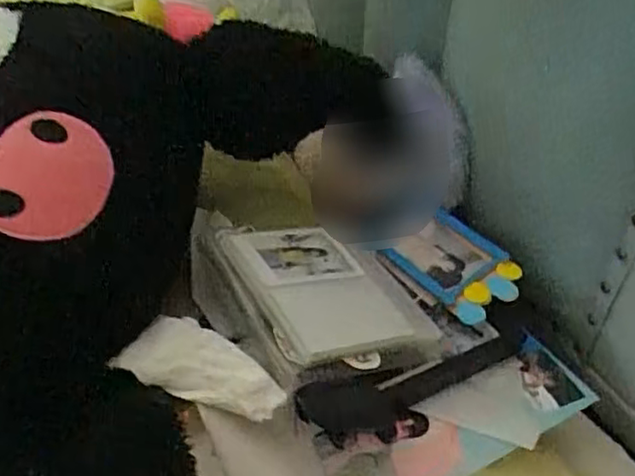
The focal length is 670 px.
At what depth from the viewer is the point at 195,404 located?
1.357 ft

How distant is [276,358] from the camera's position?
421 millimetres

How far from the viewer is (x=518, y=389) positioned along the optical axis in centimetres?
48.8

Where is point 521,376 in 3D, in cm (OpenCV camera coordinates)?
(15.2, 10.3, 49.7)

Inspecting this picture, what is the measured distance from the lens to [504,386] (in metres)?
0.49

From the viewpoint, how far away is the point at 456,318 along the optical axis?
50.9 cm

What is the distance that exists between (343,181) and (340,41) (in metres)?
0.24

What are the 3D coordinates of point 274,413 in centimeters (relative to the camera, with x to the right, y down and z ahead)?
(-2.6, 10.7, 40.7)

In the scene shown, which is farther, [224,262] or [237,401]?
[224,262]

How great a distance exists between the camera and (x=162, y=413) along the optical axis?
41.7 centimetres

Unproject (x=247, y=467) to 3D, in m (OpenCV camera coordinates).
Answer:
(-0.043, 0.140, 0.407)

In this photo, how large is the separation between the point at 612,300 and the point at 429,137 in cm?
20.9

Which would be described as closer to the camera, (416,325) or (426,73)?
(416,325)

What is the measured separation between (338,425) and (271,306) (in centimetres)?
8.9

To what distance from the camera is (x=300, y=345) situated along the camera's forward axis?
42.3 cm

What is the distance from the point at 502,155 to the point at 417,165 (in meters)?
0.09

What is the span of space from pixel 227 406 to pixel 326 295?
10.8 centimetres

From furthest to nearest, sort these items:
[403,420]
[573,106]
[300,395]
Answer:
1. [573,106]
2. [403,420]
3. [300,395]

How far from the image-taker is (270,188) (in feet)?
2.19

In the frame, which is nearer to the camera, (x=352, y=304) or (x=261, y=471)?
(x=261, y=471)

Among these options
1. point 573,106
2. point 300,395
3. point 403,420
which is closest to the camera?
point 300,395

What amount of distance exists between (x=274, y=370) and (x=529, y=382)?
0.659 ft

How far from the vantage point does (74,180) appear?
1.642ft
